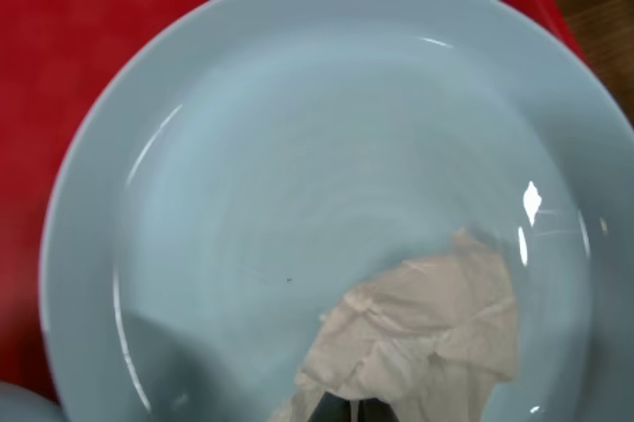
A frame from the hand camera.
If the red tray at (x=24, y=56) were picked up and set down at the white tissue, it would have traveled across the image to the right.
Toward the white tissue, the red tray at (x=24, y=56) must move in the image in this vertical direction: down.
